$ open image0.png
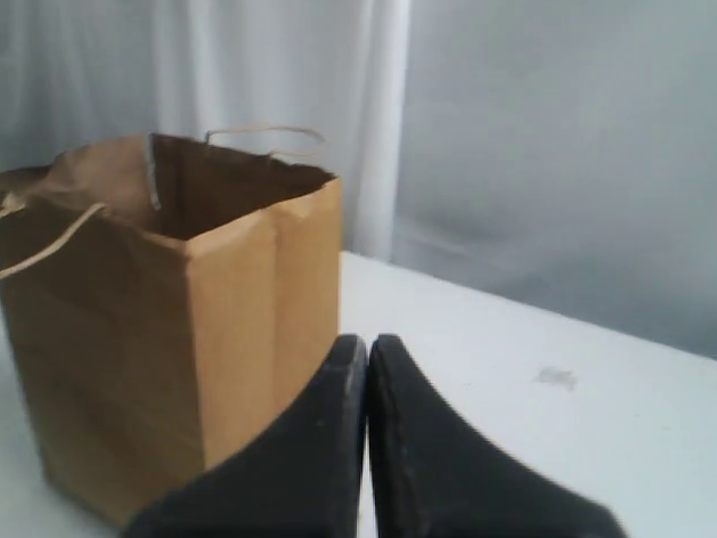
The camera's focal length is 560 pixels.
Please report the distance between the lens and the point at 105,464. 42.8 centimeters
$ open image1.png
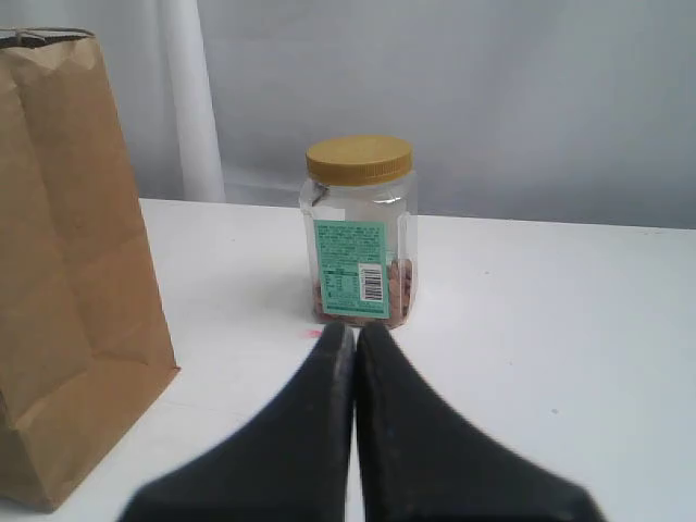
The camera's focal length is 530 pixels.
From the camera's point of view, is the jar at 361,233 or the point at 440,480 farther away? The jar at 361,233
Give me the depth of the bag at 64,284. 33.5 centimeters
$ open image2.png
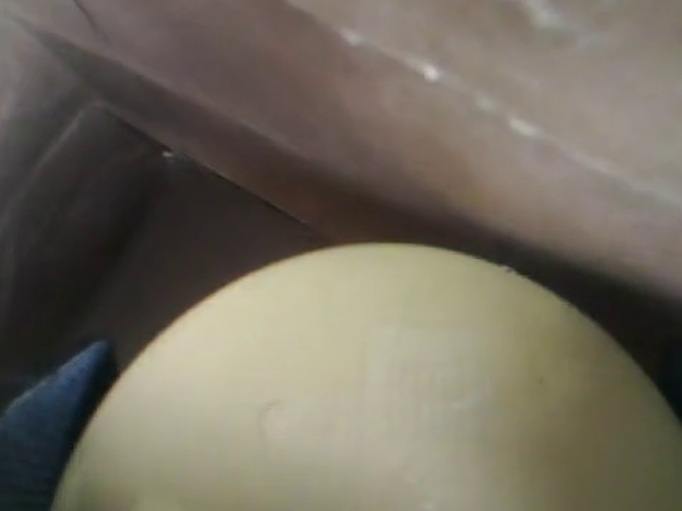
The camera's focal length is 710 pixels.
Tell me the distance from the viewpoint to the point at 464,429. 7.8 centimeters
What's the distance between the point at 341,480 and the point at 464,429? 1.4 centimeters
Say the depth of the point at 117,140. 22.9 centimeters
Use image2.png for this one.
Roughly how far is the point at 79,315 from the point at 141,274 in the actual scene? 2.7 centimeters
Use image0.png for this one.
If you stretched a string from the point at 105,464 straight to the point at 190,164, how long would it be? 24.3 centimeters
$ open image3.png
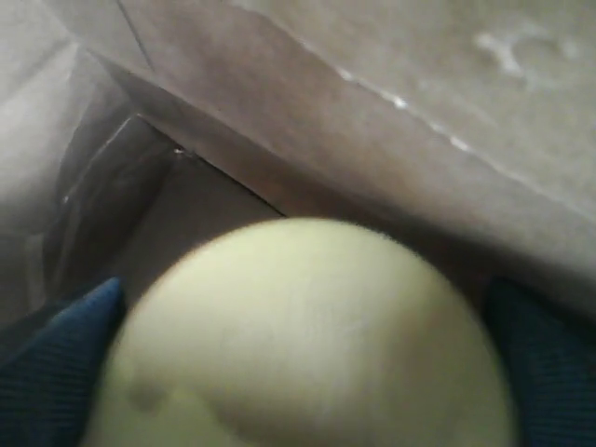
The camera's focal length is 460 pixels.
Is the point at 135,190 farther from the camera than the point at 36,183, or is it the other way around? The point at 135,190
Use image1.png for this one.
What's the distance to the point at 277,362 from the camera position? 45.8 centimeters
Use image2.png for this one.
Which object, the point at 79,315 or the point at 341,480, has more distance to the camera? The point at 79,315
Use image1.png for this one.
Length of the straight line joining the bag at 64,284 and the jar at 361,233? 22.1 centimeters
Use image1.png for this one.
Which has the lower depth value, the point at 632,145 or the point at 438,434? The point at 438,434
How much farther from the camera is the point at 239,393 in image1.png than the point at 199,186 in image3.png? 15.4 centimeters
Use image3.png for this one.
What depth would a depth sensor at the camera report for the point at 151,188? 26.4 centimeters
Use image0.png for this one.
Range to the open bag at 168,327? 32.0 centimeters
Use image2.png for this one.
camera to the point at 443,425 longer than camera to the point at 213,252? No
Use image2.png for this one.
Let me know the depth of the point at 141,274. 27.7 centimeters
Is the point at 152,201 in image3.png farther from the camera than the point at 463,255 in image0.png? No
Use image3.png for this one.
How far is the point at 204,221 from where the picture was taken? 27.0 centimeters
